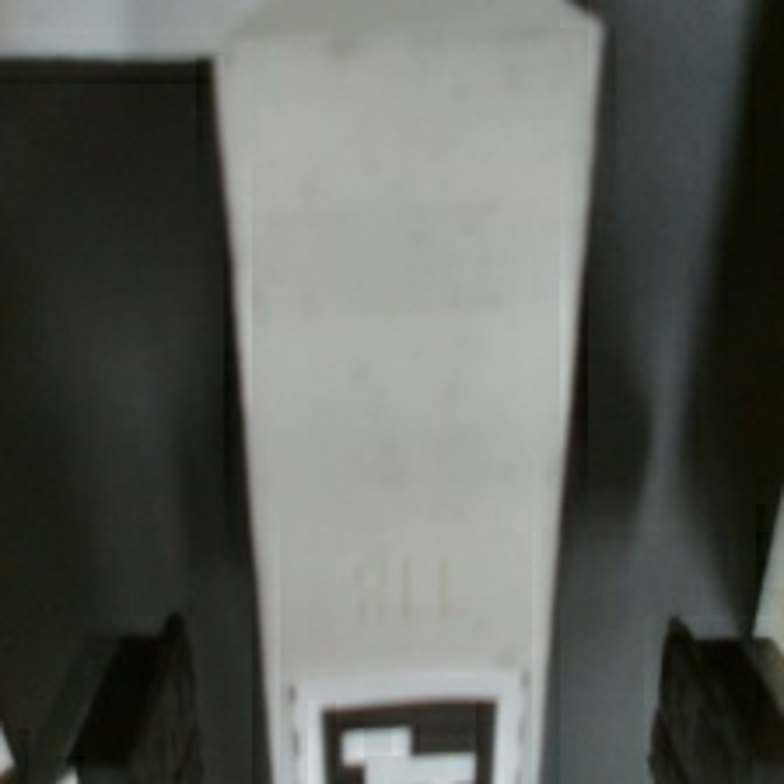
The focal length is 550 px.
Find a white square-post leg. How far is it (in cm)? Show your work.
Position in the image: (404, 386)
Edges: (246, 392), (568, 392)
Apparent size = 568 - 246 = 322 px
Physical size ~ 3.0 cm
Depth = focal length * physical size / apparent size = 550 * 3.0 / 322 = 5.1 cm
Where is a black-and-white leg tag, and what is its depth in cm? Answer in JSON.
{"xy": [393, 743], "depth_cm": 6.3}
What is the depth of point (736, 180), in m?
0.080
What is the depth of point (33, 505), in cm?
9.0
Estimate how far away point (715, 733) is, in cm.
7.0
